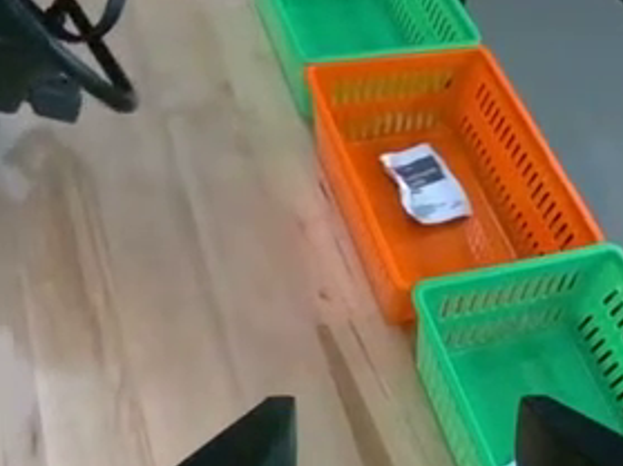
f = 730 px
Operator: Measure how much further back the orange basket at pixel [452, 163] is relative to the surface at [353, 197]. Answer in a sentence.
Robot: Depth difference is 82 mm.
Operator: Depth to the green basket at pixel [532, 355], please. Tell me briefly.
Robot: About 364 mm.
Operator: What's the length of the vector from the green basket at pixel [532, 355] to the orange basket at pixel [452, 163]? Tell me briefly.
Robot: Somewhere around 133 mm.
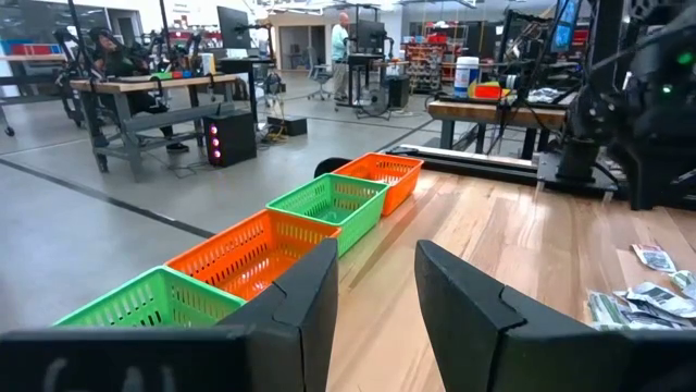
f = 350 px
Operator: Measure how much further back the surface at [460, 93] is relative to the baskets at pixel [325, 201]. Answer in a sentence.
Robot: Depth difference is 1258 mm.
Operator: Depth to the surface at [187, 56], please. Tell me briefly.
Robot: About 3286 mm.
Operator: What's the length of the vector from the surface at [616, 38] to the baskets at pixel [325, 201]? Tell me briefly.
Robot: Somewhere around 544 mm.
